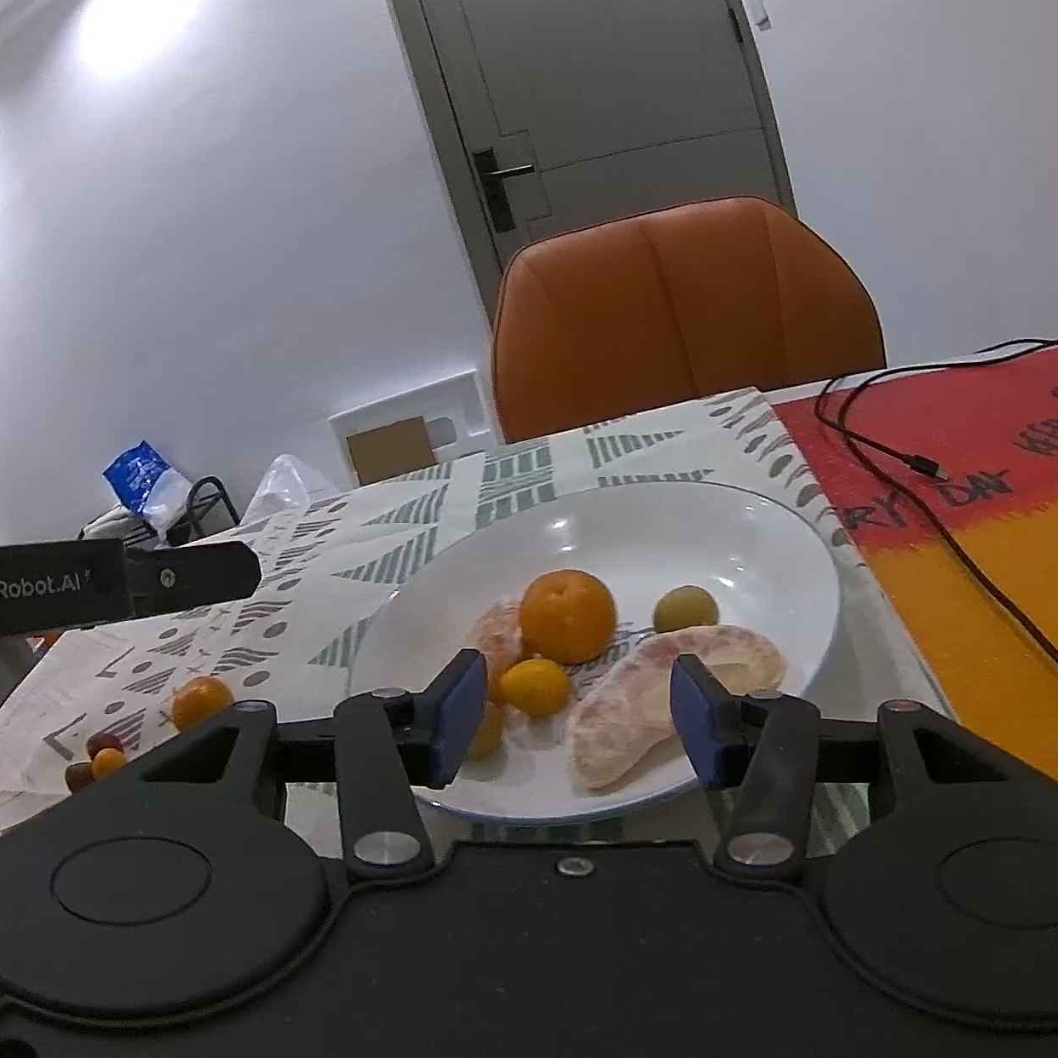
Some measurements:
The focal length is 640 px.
The position of the yellow-green fruit seen at <687, 606>, relative to the orange seen at <568, 618> in the camera's left/right, up/down and forward/back directions, is 4.8 cm to the right, 0.5 cm up and 0.2 cm back.
camera-frame move from the yellow-green fruit seen at <687, 606> to the plate seen at <653, 537>: 0.7 cm to the left, 2.6 cm up and 5.9 cm forward
